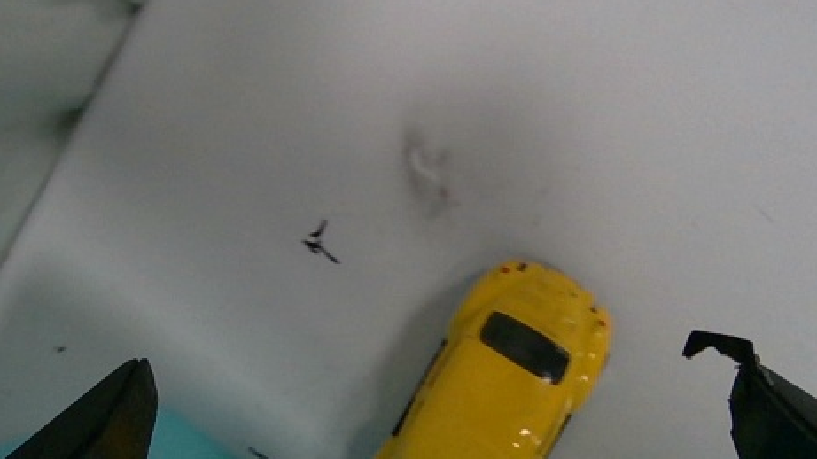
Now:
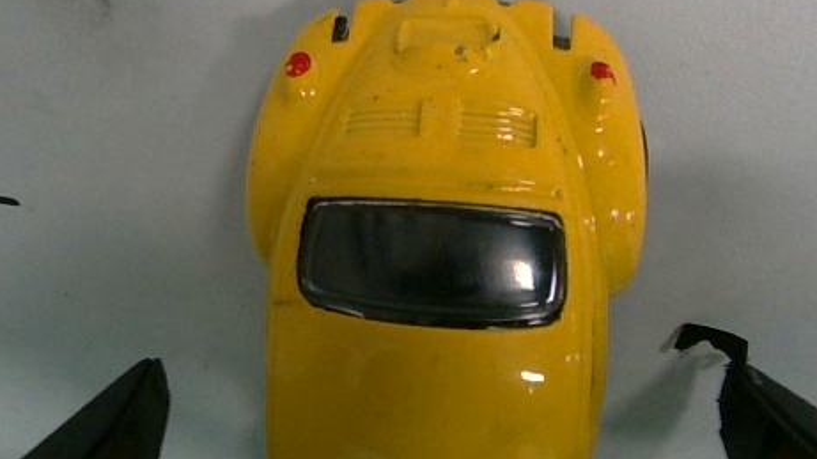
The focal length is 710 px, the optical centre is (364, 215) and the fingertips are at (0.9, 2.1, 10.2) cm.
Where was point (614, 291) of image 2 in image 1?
[573, 407]
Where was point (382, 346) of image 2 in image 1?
[497, 363]
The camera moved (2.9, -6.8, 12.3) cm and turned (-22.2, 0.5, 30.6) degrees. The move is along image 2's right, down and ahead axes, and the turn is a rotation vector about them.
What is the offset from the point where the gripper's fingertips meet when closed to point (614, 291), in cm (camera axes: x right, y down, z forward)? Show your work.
Match in image 1: (573, 407)
Lens distortion: small
Corrected for the turn = (573, 407) rotated by (22.2, -0.5, -30.6) degrees = (563, 8)
Shift in y = 8 - 291 = -283 px
Pixels from centre = 8 - 215 = -207 px
Depth = (focal length * move down - pixels from centre * move ahead) / shift = (710 * (-6.8) - (-207) * 12.3) / (-283) = (-4828 - (-2546.1)) / (-283) = -2281.9 / (-283) = 8.1 cm
Right of the camera = (x - centre x) * depth / focal length = (614 - 364) * 8.1 / 710 = 2.9 cm
Down from the camera = (y - centre y) * depth / focal length = (291 - 215) * 8.1 / 710 = 0.9 cm
Offset = (right, down, depth) - fingertips = (2.9, 0.9, 8.1) - (0.9, 2.1, 10.2) = (2.0, -1.2, -2.1) cm
Between the fingers? no
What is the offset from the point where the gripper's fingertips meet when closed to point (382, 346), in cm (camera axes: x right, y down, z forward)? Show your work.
Match in image 1: (497, 363)
Lens distortion: small
Corrected for the turn = (497, 363) rotated by (22.2, -0.5, -30.6) degrees = (477, 9)
Shift in y = 9 - 346 = -337 px
Pixels from centre = 9 - 215 = -206 px
Depth = (focal length * move down - pixels from centre * move ahead) / shift = (710 * (-6.8) - (-206) * 12.3) / (-337) = (-4828 - (-2533.8)) / (-337) = -2294.2 / (-337) = 6.8 cm
Right of the camera = (x - centre x) * depth / focal length = (382 - 364) * 6.8 / 710 = 0.2 cm
Down from the camera = (y - centre y) * depth / focal length = (346 - 215) * 6.8 / 710 = 1.3 cm
Offset = (right, down, depth) - fingertips = (0.2, 1.3, 6.8) - (0.9, 2.1, 10.2) = (-0.7, -0.8, -3.4) cm
Between the fingers? no
